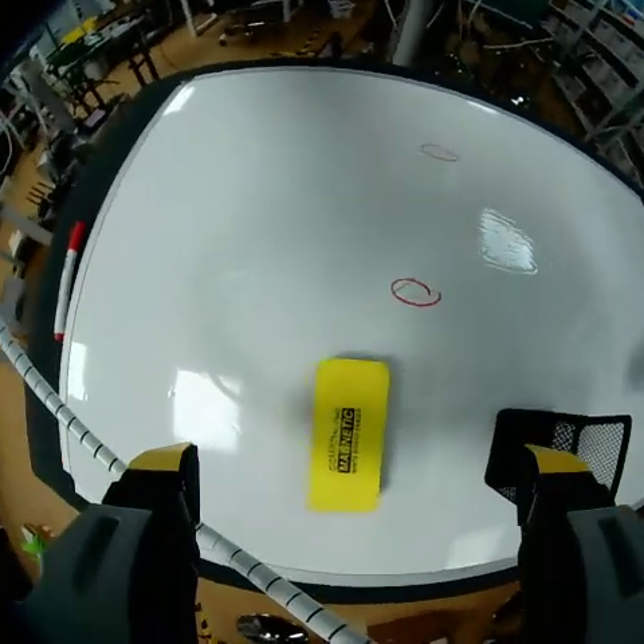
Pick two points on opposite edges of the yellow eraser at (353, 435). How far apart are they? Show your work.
True size ≈ 4.6 cm
Endpoints: (313, 433), (383, 438)
Size in the image = √((383 − 313)² + (438 − 433)²) = 70 px
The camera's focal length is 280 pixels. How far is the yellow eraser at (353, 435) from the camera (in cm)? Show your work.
Distance from the camera = focal length × true size / size in the image = 280 × 4.6 / 70 = 18.4 cm
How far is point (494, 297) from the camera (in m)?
0.23
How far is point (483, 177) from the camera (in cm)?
25.1
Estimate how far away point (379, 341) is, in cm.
21.4
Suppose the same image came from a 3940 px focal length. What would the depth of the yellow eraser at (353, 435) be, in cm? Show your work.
Distance from the camera = focal length × true size / size in the image = 3940 × 4.6 / 70 = 258.9 cm
